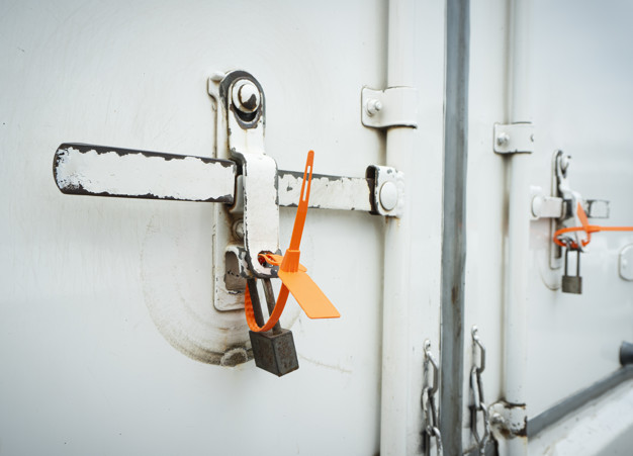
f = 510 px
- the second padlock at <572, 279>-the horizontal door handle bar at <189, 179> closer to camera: The horizontal door handle bar
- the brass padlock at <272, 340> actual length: 103 mm
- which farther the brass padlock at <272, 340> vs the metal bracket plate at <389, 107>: The metal bracket plate
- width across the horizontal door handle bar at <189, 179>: 40 mm
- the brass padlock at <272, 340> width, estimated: 43 mm
